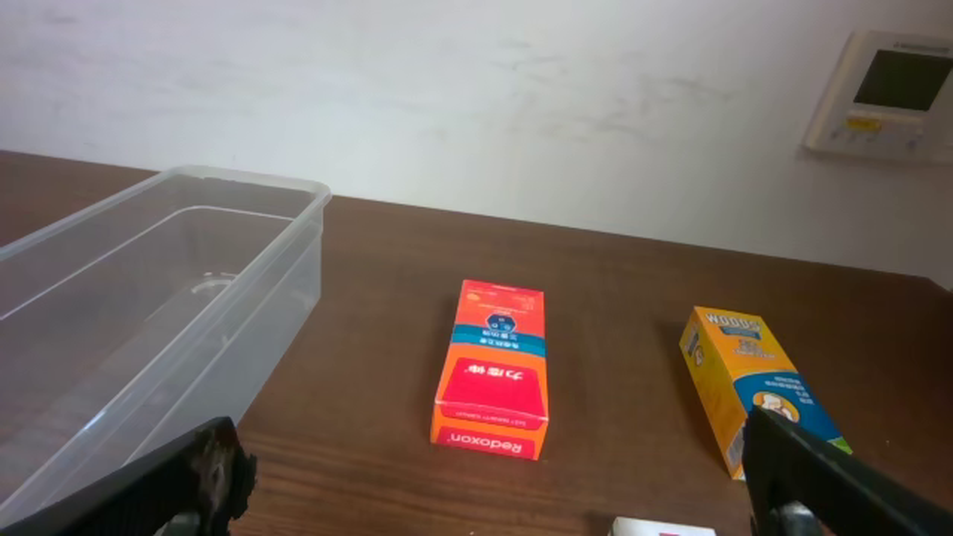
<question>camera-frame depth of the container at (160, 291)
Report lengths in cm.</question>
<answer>Maybe 38.5 cm.</answer>
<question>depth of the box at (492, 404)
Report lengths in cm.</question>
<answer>Maybe 28.5 cm.</answer>
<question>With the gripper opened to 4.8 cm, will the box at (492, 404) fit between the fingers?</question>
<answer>no</answer>
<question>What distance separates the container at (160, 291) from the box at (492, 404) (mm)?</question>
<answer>About 287 mm apart.</answer>
